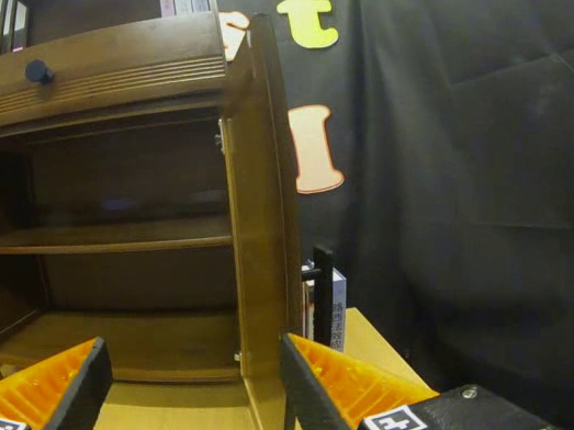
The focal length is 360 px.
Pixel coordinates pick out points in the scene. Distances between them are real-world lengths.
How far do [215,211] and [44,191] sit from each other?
41.5cm

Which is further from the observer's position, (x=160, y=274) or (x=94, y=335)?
(x=160, y=274)

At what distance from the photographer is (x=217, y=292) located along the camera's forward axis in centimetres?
80.3

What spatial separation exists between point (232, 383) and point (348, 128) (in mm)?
894

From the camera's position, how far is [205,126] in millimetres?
703

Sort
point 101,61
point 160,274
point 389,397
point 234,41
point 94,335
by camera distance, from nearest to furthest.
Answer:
point 389,397 < point 101,61 < point 94,335 < point 160,274 < point 234,41

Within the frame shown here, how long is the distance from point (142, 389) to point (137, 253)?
1.188ft

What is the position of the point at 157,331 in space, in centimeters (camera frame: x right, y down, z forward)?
(-25.3, 28.3, 65.5)

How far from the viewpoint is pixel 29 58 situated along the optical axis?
0.375 meters

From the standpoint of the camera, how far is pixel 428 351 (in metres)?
0.884

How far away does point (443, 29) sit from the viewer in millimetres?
705

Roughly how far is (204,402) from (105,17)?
0.980m

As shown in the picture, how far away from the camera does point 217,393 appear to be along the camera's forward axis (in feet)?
1.896

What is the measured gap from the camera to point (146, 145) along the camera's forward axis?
69.1 cm

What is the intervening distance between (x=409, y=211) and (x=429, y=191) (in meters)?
0.095

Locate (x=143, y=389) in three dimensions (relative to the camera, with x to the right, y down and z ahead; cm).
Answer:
(-25.3, 40.3, 57.1)

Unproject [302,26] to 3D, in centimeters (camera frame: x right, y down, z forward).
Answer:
(9.5, -73.0, 106.3)

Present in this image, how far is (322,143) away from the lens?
109.8 cm

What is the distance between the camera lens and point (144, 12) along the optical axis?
25.12 inches

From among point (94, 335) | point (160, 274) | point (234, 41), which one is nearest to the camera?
point (94, 335)

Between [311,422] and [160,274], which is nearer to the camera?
[311,422]

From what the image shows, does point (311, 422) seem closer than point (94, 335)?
Yes

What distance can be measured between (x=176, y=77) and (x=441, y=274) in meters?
0.763
